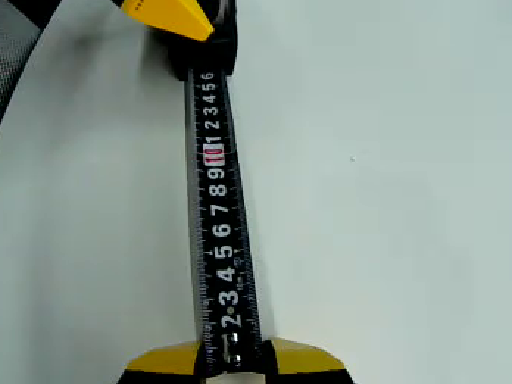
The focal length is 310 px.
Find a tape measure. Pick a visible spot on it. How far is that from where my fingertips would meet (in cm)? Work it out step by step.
Where the fingertips would meet: at (235, 337), depth ≈ 12.5 cm
Tape measure: at (225, 293), depth ≈ 11.6 cm
Ahead = object depth - fingertip depth = 11.6 - 12.5 = -0.9 cm
Right of the fingertips ≈ -0.4 cm
Down from the fingertips ≈ -2.4 cm
Total distance = √(ahead² + right² + down²) = √((-0.9)² + (-0.4)² + (-2.4)²) = 2.6 cm
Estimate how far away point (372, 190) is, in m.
0.154
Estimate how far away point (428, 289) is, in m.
0.129
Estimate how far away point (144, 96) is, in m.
0.193
